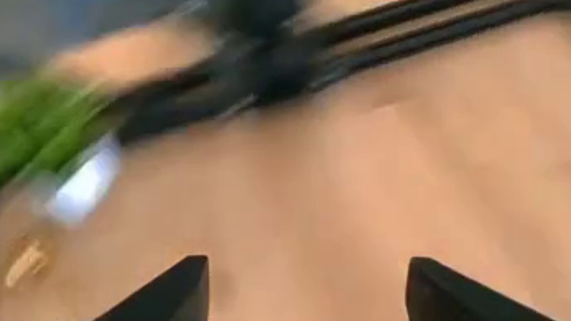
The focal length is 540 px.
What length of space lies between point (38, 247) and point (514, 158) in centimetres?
49.1

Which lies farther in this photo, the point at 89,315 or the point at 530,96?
the point at 530,96

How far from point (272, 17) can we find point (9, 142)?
0.891 feet

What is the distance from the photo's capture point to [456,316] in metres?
0.084

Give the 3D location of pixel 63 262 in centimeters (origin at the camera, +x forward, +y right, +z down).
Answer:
(52.0, -22.3, 10.2)

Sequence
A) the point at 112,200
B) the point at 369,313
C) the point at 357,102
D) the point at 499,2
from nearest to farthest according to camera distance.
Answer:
the point at 369,313
the point at 112,200
the point at 357,102
the point at 499,2

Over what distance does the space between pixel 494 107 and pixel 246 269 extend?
318 millimetres

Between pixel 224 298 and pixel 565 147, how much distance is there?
37.1 centimetres

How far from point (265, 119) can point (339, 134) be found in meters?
0.086

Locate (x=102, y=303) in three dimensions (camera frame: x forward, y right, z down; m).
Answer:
(0.491, -0.173, 0.135)

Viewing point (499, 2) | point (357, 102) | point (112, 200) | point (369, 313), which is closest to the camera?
point (369, 313)

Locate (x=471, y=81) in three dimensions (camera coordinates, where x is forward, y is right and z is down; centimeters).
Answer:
(61.1, 20.7, -8.7)

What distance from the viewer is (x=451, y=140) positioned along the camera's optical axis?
566mm

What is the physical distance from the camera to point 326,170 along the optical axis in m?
0.558

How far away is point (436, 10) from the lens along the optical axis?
0.664 m

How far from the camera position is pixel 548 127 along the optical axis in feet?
1.854

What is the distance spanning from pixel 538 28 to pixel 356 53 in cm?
21.9

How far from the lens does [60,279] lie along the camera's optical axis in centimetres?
50.9

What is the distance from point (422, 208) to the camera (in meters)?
0.522

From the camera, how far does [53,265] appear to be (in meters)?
0.519

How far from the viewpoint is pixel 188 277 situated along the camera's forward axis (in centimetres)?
9.1

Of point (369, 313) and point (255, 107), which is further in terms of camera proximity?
point (255, 107)
